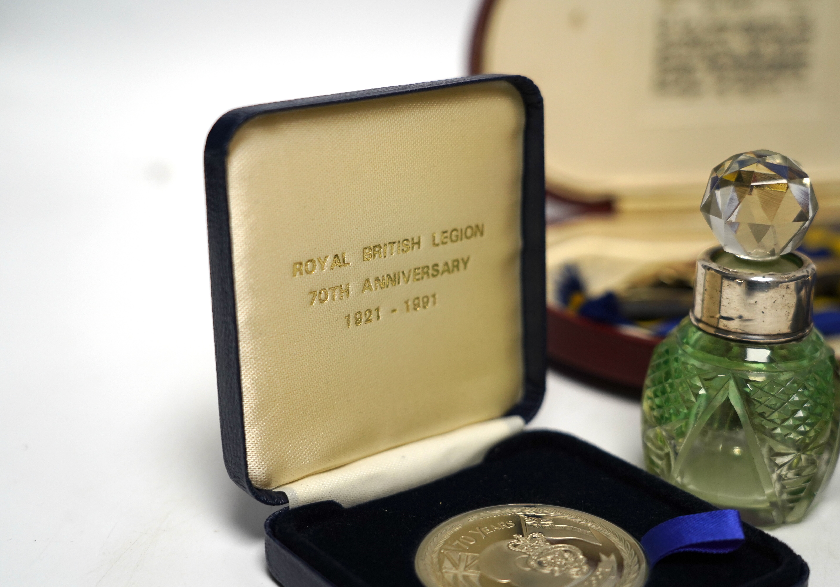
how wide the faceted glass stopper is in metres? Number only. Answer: 0.021
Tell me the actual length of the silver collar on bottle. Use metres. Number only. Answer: 0.022
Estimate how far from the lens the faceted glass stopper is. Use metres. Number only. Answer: 0.265
